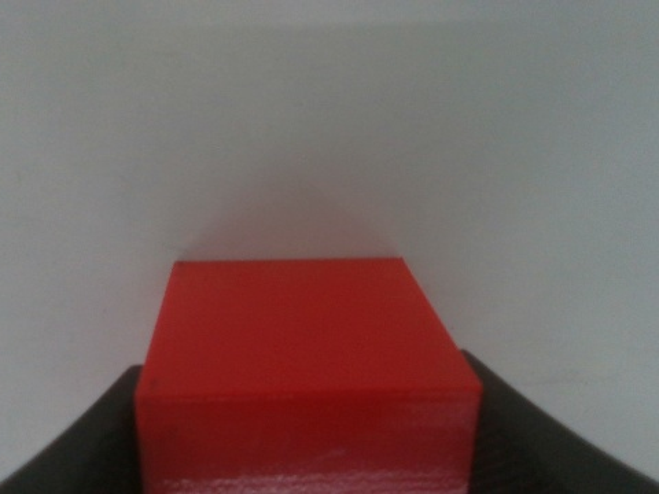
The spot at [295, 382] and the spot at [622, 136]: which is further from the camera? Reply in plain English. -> My answer is the spot at [622, 136].
